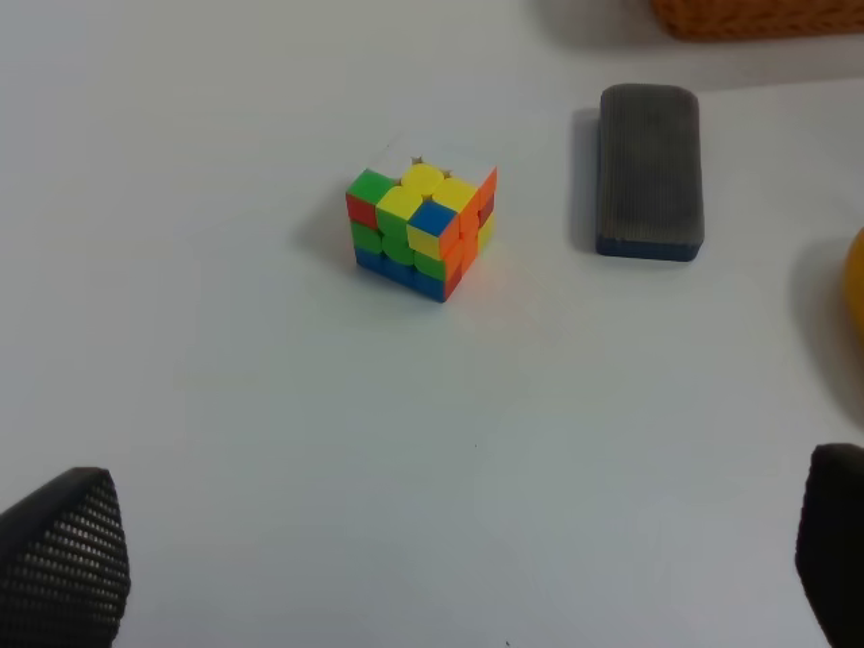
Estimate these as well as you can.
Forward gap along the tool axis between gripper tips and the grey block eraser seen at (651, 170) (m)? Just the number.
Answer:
0.285
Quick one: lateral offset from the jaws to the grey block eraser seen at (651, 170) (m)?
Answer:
right 0.101
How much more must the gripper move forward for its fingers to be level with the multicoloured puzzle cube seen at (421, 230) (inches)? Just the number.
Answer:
8.6
